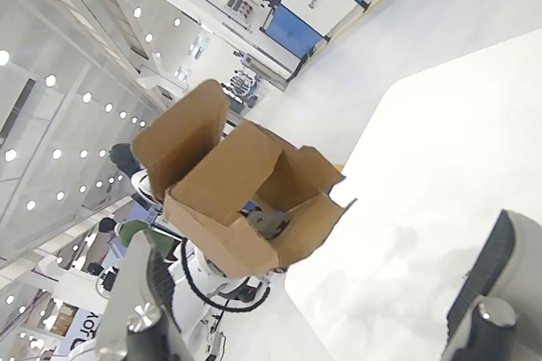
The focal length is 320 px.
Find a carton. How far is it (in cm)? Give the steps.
Position in the image: (203, 179)
Edge pixels: (165, 112), (313, 252)
Span in the image = √((313 − 165)² + (252 − 112)²) = 204 px
Real span ≈ 13.5 cm
Distance = focal length × real span / span in the image = 320 × 13.5 / 204 = 21.2 cm
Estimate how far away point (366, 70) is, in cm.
321.9
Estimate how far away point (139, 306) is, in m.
0.087
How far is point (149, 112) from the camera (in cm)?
687.2
